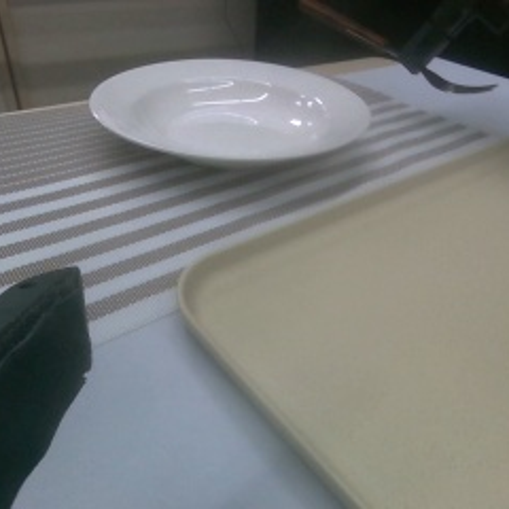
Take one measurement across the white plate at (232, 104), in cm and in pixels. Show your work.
True size ~ 20.7 cm
Edge pixels: (90, 112), (370, 112)
Apparent size = 370 - 90 = 280 px
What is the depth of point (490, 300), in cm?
23.8
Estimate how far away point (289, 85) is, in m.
0.416
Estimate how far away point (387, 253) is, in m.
0.263
